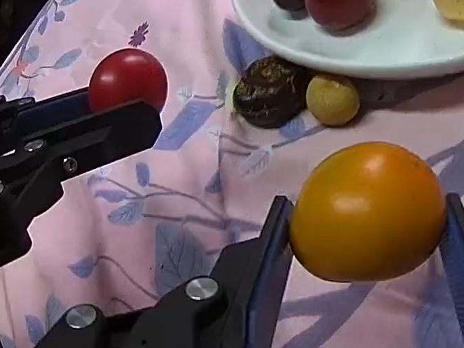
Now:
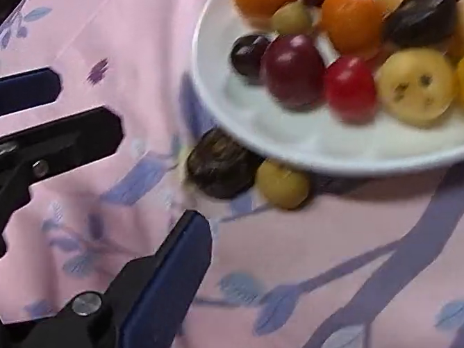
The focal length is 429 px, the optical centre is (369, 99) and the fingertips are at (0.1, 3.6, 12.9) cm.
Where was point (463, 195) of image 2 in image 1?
out of view
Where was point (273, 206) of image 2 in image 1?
[324, 126]
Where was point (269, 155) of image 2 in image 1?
[320, 66]
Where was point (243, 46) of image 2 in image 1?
out of view
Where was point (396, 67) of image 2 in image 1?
out of view
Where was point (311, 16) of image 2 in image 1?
out of view
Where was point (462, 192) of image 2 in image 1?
out of view
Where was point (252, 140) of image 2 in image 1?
[301, 55]
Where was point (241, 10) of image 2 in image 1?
out of view
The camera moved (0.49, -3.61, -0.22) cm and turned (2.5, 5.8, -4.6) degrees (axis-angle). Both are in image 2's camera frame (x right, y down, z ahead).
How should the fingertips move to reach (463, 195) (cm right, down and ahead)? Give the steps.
Same point in image 1: out of view, so can't triangulate
Estimated depth ≈ 20.3 cm
Right of the camera ≈ 4.6 cm
Down from the camera ≈ 4.7 cm
From the fingertips = (right, down, depth) - fingertips = (4.6, 4.7, 20.3) - (0.1, 3.6, 12.9) = (4.5, 1.1, 7.4) cm
Between the fingers? no
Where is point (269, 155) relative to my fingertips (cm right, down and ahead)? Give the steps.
Same point in image 1: (320, 66)
Lens distortion: small
With the camera's turn undone = (320, 66) rotated by (-2.5, -5.8, 4.6) degrees = (278, 79)
Disparity in y = 79 - 155 = -76 px
Pixels from centre = 79 - 99 = -20 px
Depth = (focal length * move down - pixels from centre * move ahead) / disparity = (429 * (-3.61) - (-20) * (-0.22)) / (-76) = (-1548.69 - 4.4) / (-76) = -1553.09 / (-76) = 20.4 cm
Right of the camera = (x - centre x) * depth / focal length = (269 - 369) * 20.4 / 429 = -4.8 cm
Down from the camera = (y - centre y) * depth / focal length = (155 - 99) * 20.4 / 429 = 2.7 cm
From the fingertips = (right, down, depth) - fingertips = (-4.8, 2.7, 20.4) - (0.1, 3.6, 12.9) = (-4.9, -0.9, 7.5) cm
Between the fingers? no
